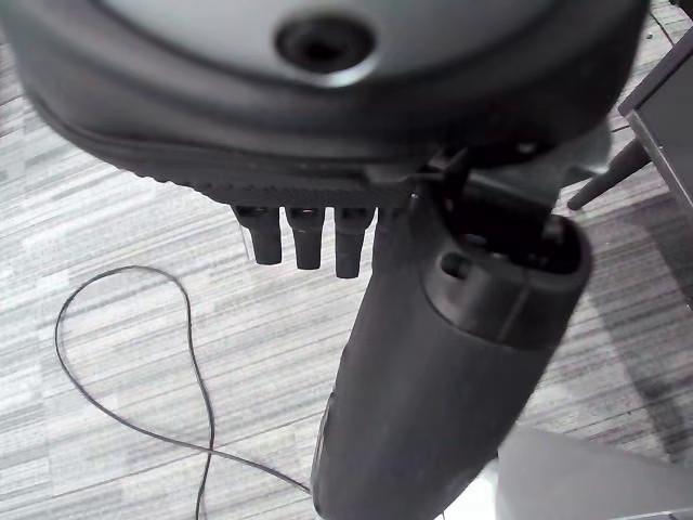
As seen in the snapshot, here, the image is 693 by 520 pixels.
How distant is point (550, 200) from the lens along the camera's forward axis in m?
0.062

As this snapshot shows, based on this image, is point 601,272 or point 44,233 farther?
point 44,233

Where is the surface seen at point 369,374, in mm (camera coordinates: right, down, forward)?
(7, 30, 94)

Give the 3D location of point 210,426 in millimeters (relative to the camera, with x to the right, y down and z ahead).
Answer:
(-254, 289, 610)

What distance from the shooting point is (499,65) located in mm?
45

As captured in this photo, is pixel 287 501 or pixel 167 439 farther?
pixel 167 439

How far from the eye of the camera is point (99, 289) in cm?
70.7

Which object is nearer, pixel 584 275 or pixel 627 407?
pixel 584 275

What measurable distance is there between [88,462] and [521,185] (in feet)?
2.853

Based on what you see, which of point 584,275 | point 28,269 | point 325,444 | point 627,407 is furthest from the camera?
point 28,269

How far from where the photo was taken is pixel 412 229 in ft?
0.247

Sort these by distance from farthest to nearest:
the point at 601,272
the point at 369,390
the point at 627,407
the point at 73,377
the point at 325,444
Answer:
the point at 73,377, the point at 601,272, the point at 627,407, the point at 325,444, the point at 369,390

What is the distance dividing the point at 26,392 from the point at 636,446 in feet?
3.775

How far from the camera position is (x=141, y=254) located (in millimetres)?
712

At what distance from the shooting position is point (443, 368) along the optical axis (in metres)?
0.073

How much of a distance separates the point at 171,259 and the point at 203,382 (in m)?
0.269

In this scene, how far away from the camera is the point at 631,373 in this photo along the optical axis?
0.536 metres

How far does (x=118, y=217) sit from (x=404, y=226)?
85.9 cm

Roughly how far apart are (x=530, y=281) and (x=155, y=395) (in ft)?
2.448

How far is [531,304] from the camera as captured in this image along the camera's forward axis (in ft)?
0.202

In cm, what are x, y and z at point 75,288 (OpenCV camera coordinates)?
(-59.8, 3.7, 71.7)

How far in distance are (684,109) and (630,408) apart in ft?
1.488

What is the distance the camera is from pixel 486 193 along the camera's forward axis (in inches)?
2.45
